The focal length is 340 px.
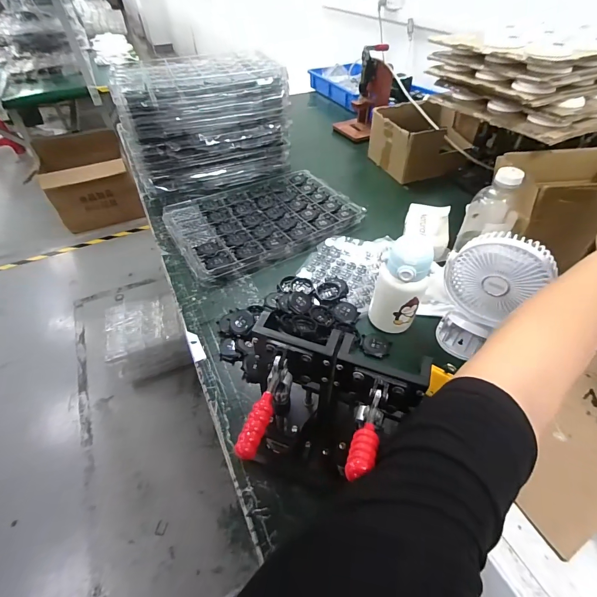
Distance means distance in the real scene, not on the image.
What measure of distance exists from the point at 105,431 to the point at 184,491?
0.420 meters

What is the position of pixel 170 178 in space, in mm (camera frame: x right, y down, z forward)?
(-369, -345, 969)

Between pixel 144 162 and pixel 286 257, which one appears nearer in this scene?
pixel 286 257

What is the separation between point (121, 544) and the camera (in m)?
1.037

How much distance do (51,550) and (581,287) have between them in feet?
6.045

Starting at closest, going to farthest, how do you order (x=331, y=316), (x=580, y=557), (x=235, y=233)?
1. (x=580, y=557)
2. (x=331, y=316)
3. (x=235, y=233)

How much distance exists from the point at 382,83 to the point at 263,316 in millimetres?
1132

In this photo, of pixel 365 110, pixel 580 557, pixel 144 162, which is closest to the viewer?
pixel 580 557

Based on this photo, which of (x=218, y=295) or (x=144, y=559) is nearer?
(x=218, y=295)

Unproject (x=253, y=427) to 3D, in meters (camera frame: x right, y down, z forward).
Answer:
(-0.042, 0.122, 0.316)

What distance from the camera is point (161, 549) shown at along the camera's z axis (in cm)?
104.4

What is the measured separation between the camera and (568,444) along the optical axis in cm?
34.3

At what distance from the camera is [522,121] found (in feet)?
2.137

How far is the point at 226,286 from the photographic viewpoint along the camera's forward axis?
0.724 meters

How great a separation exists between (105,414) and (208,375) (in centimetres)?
104.0

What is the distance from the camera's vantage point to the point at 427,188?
0.966 metres

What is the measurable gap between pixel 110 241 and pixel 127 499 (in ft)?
5.545

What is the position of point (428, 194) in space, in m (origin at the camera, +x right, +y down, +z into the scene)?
(0.373, -0.300, 0.963)

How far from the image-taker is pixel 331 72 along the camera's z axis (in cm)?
162.5

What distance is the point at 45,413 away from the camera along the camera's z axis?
201.7 centimetres

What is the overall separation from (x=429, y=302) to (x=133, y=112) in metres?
0.835

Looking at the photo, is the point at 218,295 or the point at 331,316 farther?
the point at 218,295

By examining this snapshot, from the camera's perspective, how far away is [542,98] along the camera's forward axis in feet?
2.015
